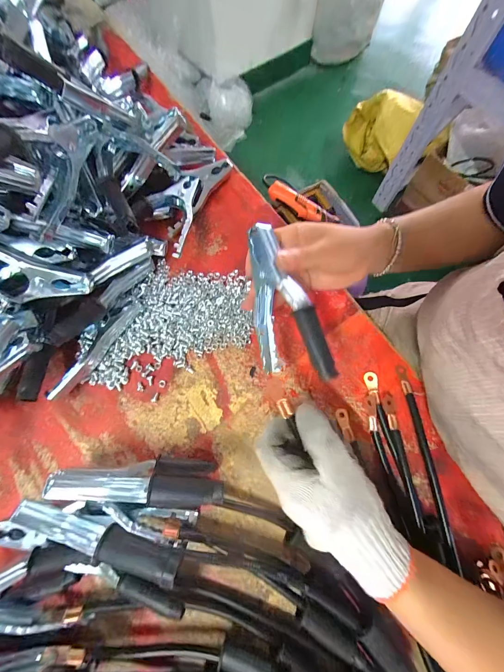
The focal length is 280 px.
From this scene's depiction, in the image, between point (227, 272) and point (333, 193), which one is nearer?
point (227, 272)

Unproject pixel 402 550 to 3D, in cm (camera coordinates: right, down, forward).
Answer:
(10.9, 15.6, 20.4)

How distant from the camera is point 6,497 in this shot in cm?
29.7

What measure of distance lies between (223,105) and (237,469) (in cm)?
162.0

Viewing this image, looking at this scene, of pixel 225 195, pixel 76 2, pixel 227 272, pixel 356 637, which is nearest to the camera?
pixel 356 637

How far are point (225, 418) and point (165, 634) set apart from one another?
7.98 inches

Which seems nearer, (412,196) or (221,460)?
(221,460)

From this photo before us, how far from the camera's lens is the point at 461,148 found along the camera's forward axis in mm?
1115

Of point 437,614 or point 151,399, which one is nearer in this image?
point 437,614

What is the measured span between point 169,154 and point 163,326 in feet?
0.755

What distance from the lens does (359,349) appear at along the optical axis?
341 mm

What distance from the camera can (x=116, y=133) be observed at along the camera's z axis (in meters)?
0.294

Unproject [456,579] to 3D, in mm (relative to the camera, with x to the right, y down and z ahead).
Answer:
(166, 198, 228)

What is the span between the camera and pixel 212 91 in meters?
1.383

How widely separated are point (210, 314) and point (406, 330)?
0.257 meters

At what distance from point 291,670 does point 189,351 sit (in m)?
0.306

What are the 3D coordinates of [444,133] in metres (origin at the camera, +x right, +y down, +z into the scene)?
(0.728, -0.765, 1.062)

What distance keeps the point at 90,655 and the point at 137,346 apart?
0.285m

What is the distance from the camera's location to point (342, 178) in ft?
4.553

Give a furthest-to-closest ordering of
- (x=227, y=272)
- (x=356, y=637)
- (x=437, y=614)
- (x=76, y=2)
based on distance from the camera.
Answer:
(x=76, y=2) > (x=227, y=272) > (x=356, y=637) > (x=437, y=614)

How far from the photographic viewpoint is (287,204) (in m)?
0.691

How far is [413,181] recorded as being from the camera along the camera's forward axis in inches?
47.84

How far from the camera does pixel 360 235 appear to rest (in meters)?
0.274
